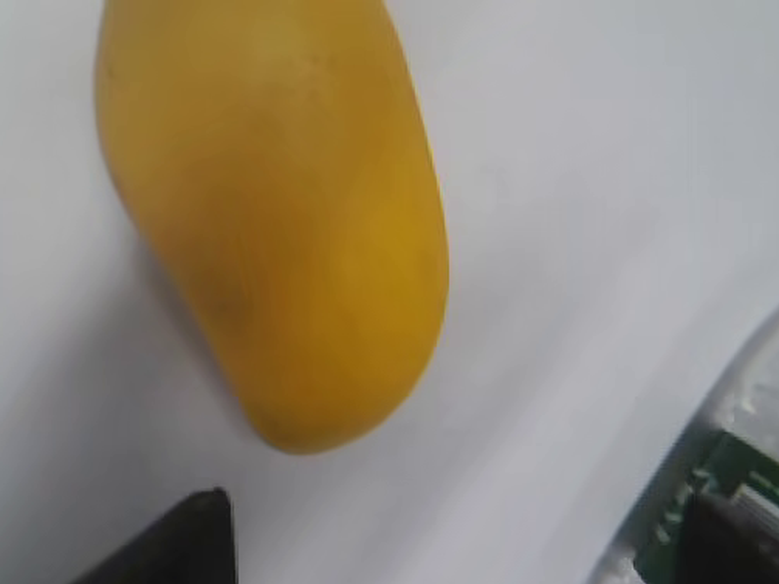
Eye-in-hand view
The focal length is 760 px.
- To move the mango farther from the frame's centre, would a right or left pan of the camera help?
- Right
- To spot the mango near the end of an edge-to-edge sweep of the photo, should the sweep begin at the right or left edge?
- Right
